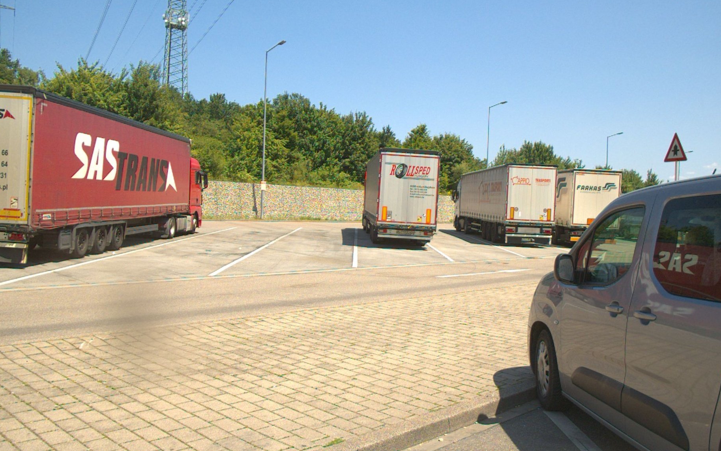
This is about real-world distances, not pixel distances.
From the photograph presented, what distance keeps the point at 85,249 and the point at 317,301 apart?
32.5 feet

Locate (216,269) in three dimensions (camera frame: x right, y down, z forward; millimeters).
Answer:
(-3810, 1098, 16985)

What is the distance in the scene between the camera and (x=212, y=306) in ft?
33.3

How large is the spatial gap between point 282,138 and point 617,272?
171ft

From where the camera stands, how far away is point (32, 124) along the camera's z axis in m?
14.8

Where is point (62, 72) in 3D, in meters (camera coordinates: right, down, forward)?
(-20.42, -9.97, 43.87)

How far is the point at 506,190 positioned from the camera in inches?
1257

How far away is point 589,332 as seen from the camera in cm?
441

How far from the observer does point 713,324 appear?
119 inches

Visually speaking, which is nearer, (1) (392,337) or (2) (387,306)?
(1) (392,337)

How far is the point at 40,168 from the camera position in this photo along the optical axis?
1505cm

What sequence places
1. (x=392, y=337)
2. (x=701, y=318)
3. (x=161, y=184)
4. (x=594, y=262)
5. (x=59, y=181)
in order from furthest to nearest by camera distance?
1. (x=161, y=184)
2. (x=59, y=181)
3. (x=392, y=337)
4. (x=594, y=262)
5. (x=701, y=318)

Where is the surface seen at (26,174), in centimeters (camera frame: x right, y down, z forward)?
(-747, -108, 1434)

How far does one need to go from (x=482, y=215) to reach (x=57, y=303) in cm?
2987

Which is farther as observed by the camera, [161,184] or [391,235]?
[391,235]

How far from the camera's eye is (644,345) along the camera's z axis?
3.67 metres

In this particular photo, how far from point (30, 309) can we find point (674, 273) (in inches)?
365

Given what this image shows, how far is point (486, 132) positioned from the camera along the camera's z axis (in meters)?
68.7

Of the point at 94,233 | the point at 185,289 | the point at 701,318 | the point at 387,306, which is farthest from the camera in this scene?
the point at 94,233

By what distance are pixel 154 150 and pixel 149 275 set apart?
9.32 metres

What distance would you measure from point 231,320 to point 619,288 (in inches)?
201

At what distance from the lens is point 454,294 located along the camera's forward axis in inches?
441

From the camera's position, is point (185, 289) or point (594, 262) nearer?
point (594, 262)
